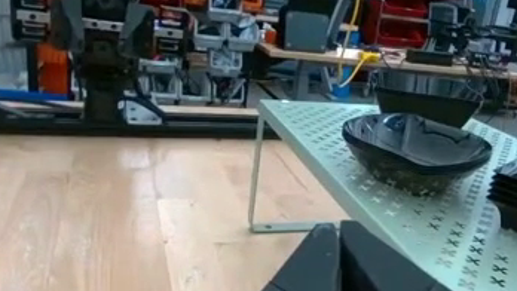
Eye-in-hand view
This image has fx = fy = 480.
Question for the scene: gripper goes 7 centimetres ahead in its facing direction — is the rounded dish at 416,149 still beyond it? Answer in JSON.
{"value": true}
what's the side-to-side gap from the fingers to the rounded dish at 416,149
(in centimeters) Answer in JSON. Positive means right.
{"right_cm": 6.6}
